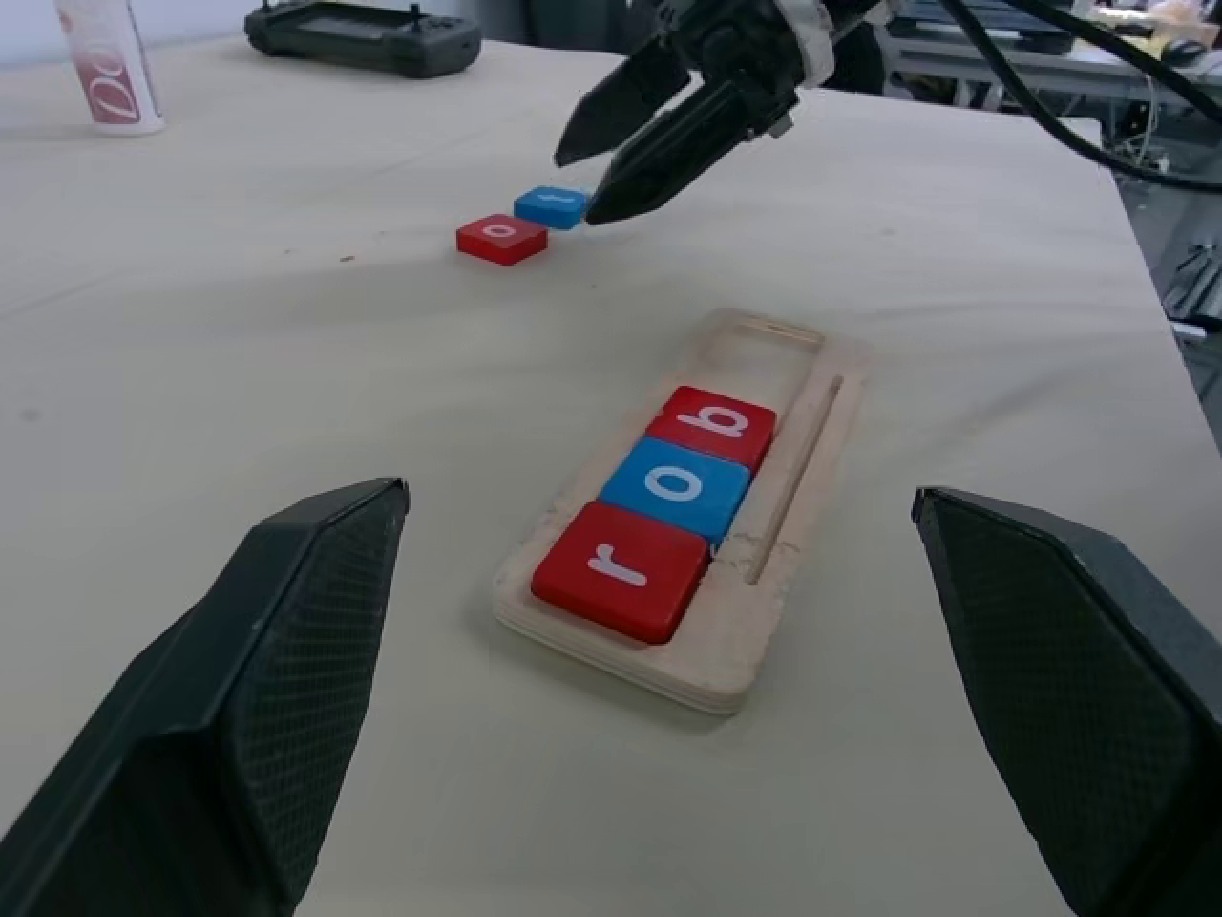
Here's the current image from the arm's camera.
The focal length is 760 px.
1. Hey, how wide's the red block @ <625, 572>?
approximately 3.5 cm
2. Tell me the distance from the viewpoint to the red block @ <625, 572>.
approximately 17.5 cm
